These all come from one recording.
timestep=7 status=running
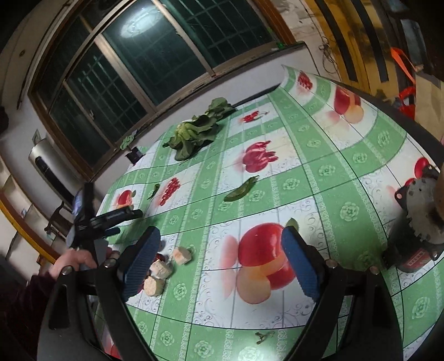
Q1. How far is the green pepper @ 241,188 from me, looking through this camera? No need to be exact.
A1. Approximately 10 inches.

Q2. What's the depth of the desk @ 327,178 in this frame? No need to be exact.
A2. About 7 inches from the camera.

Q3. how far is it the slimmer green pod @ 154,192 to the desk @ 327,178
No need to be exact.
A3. roughly 15 inches

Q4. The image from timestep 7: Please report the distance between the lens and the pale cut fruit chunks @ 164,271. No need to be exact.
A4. Roughly 8 inches.

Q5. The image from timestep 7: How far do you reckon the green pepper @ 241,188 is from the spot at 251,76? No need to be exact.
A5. They're about 45 inches apart.

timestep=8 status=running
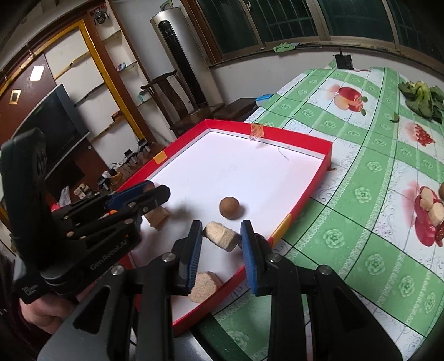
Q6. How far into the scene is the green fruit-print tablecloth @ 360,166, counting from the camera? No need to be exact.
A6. 6 inches or so.

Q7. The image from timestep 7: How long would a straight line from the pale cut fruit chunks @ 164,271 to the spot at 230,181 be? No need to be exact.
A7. The distance is about 7 inches.

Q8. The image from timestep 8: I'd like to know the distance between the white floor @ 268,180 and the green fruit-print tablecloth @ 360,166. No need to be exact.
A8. Straight line: 5 inches.

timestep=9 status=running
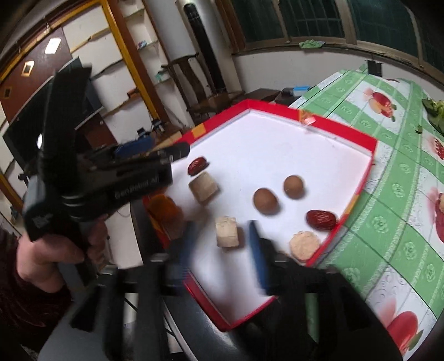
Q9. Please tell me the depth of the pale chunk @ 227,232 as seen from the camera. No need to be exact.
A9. The pale chunk @ 227,232 sits about 5 inches away.

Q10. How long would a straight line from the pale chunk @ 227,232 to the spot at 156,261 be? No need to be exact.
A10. Just about 3 inches.

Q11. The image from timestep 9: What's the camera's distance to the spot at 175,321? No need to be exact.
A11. That's 4 inches.

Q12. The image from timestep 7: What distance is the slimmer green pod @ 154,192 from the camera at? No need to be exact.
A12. Close to 17 inches.

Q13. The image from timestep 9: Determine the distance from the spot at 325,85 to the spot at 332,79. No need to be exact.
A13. Roughly 2 inches.

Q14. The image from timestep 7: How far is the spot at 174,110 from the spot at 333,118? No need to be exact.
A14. Somewhere around 49 inches.

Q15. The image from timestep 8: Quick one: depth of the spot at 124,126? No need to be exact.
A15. About 62 inches.

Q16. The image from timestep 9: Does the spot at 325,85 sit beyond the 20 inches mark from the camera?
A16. no

